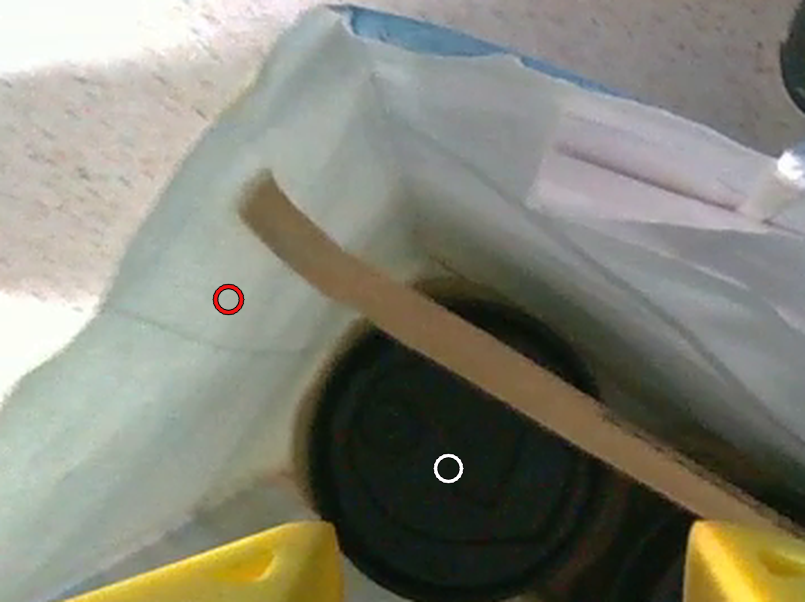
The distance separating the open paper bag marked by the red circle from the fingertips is 7.9cm.
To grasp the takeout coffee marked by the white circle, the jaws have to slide left.
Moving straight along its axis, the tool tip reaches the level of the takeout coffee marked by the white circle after 12.3cm.
